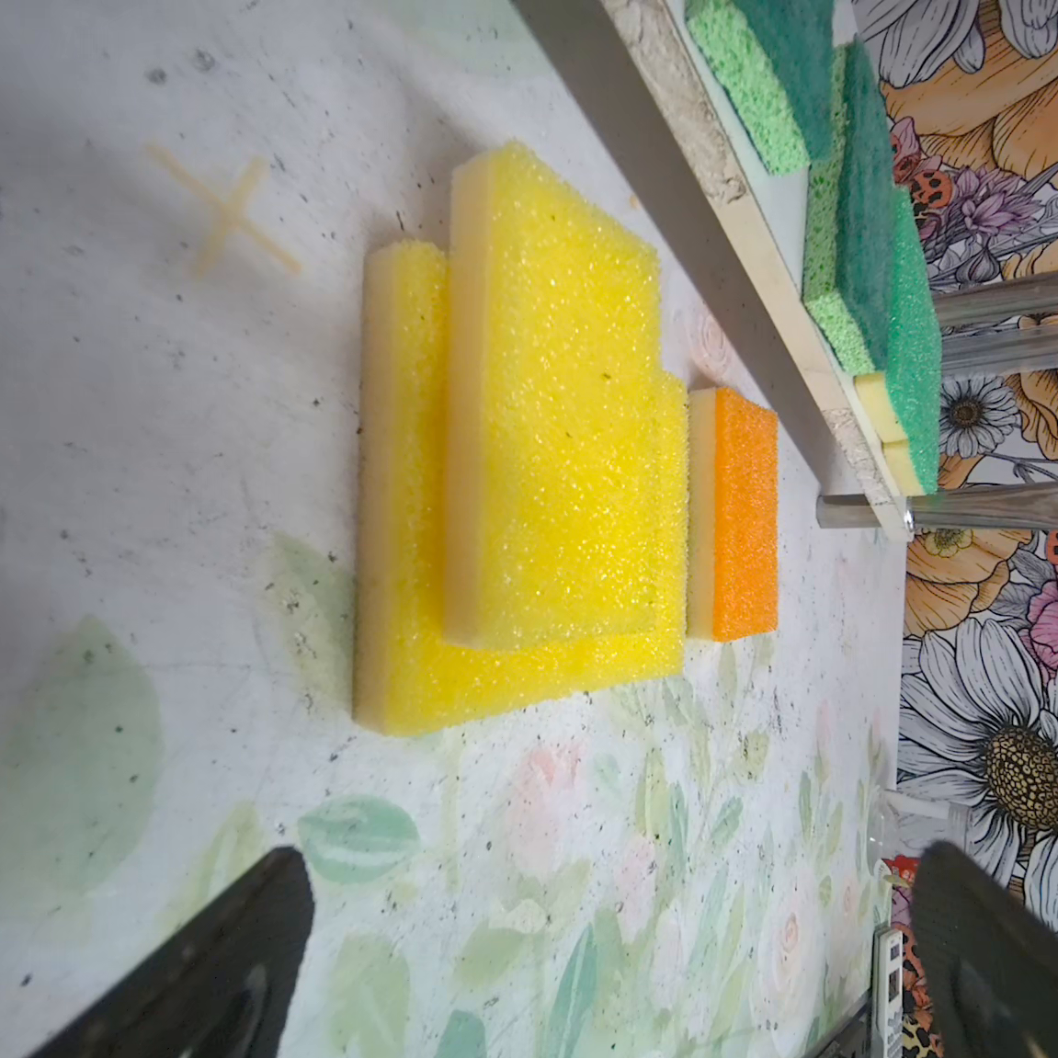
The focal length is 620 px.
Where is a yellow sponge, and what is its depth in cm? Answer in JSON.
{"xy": [555, 301], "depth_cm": 16.1}
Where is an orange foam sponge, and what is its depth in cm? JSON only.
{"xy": [733, 595], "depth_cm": 30.5}
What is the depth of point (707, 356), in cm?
32.9
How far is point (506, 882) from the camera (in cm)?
20.3
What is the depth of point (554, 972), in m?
0.223
